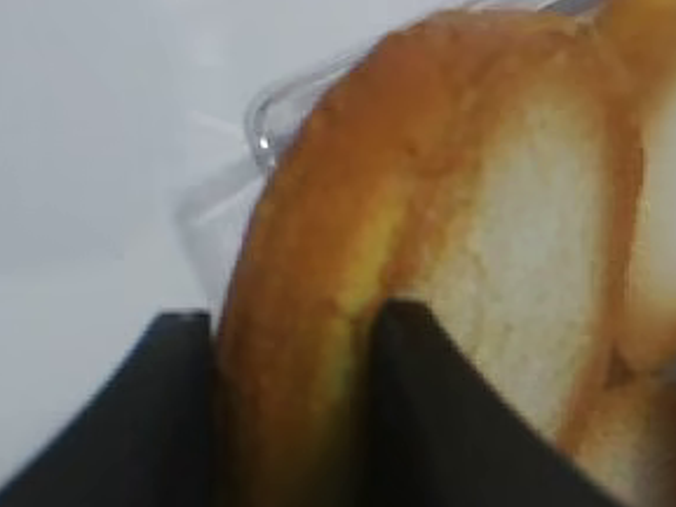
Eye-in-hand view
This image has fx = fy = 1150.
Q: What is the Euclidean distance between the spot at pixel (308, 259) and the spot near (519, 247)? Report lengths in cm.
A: About 3.8 centimetres.
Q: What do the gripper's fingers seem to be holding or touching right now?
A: The dark fingers appear to be around the edge of a golden-brown, bread-like item.
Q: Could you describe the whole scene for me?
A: A blurry close-up shows golden-brown, bread-like pieces with paler patches, sitting by clear plastic that looks like packaging. Two dark gripper fingers reach in from the bottom, and the background is a plain pale grey surface.
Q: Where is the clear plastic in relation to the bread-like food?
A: Behind and beside it
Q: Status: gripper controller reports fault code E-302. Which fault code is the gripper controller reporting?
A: The gripper controller is reporting fault code E-302.
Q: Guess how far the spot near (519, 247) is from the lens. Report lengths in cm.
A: About 14.4 centimetres.
